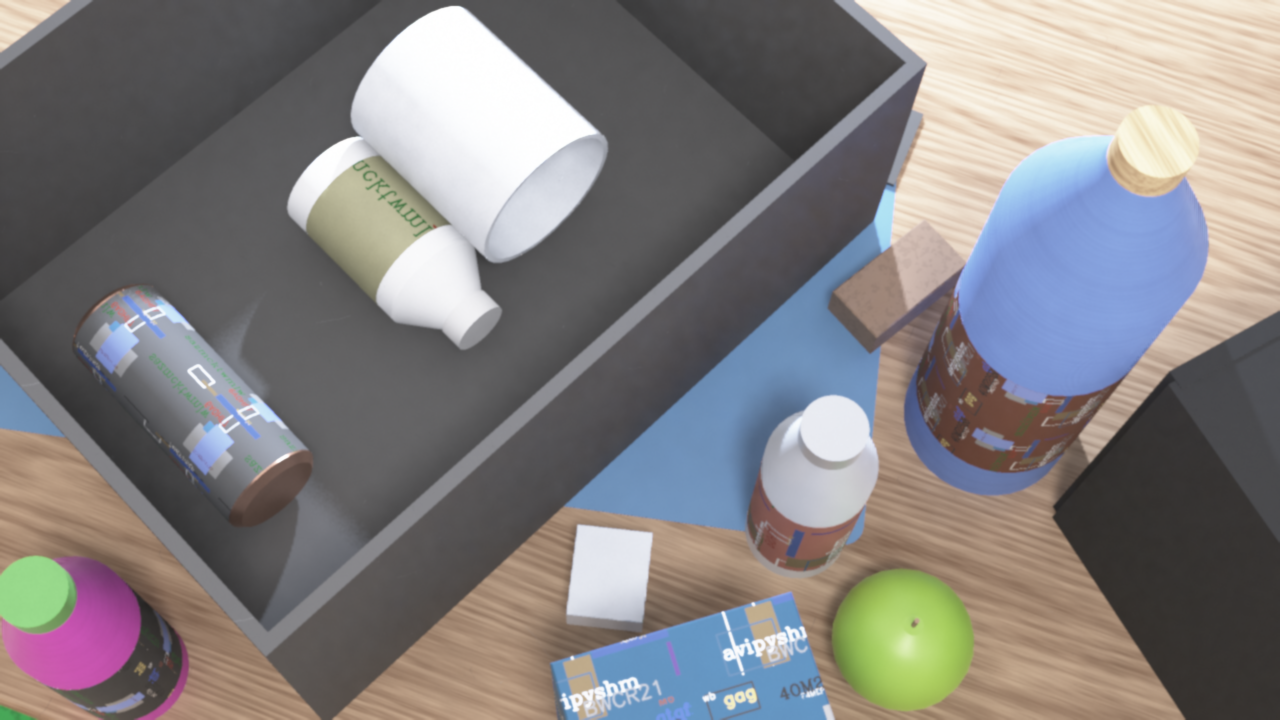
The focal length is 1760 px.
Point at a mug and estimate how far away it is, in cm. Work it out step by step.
Pixel: (477, 133)
Edge pixels: (389, 45), (566, 217)
Size in the image = sqrt((566 - 389)^2 + (217 - 45)^2) = 247 px
True size ≈ 13.3 cm
Distance = focal length * true size / size in the image = 1760 * 13.3 / 247 = 94.8 cm
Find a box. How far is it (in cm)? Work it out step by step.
Pixel: (896, 286)
Edge pixels: (845, 327), (949, 244)
Size in the image = sqrt((949 - 845)^2 + (327 - 244)^2) = 133 px
True size ≈ 7.2 cm
Distance = focal length * true size / size in the image = 1760 * 7.2 / 133 = 95.3 cm
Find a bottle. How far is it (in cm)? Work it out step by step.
Pixel: (811, 488)
Edge pixels: (760, 469), (865, 504)
Size in the image = sqrt((865 - 760)^2 + (504 - 469)^2) = 111 px
True size ≈ 5.0 cm
Distance = focal length * true size / size in the image = 1760 * 5.0 / 111 = 79.3 cm
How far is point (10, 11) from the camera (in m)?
1.016
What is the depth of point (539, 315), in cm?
95.1
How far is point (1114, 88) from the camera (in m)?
1.013
